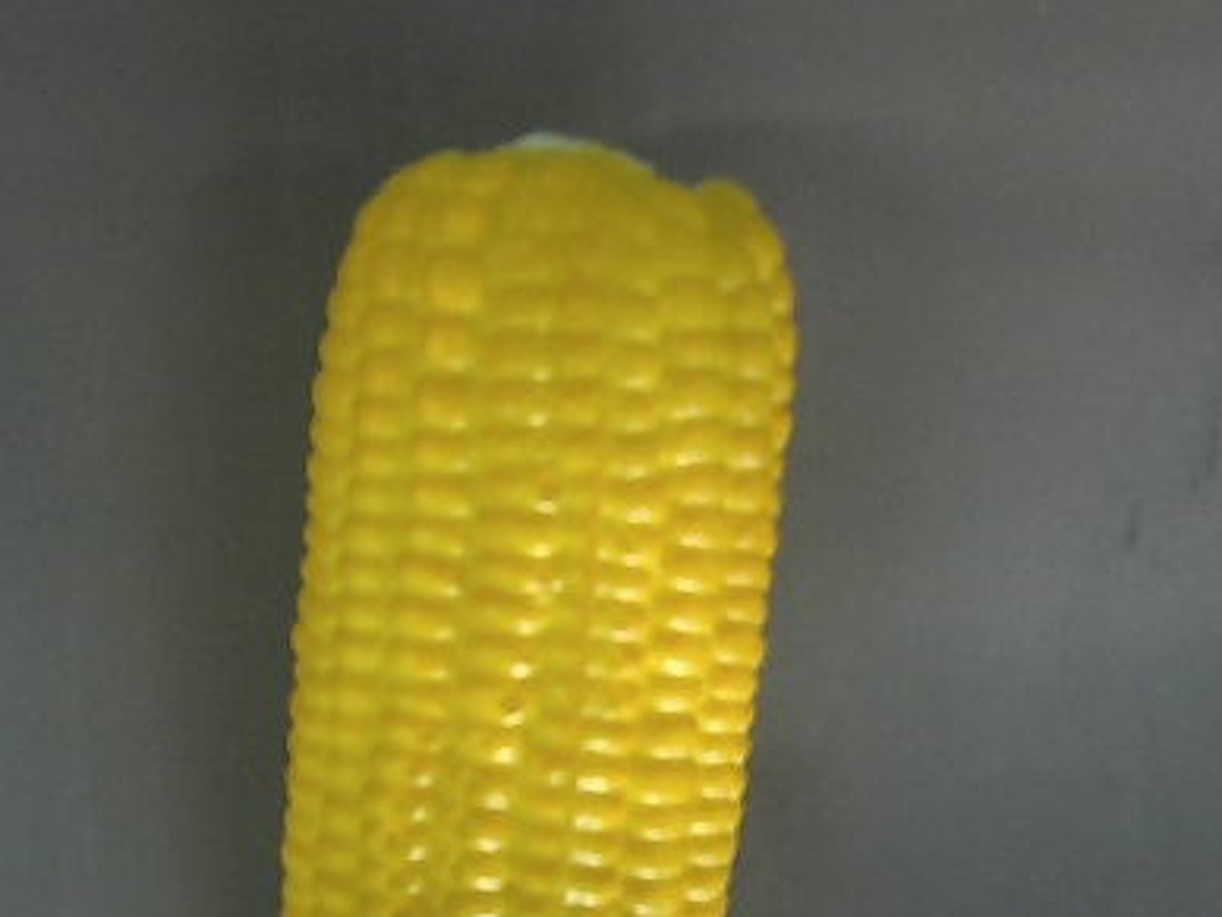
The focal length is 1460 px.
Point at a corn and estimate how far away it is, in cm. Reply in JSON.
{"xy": [552, 420], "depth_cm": 14.1}
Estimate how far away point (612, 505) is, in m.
0.142
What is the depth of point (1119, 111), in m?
0.181
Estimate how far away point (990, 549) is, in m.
0.186
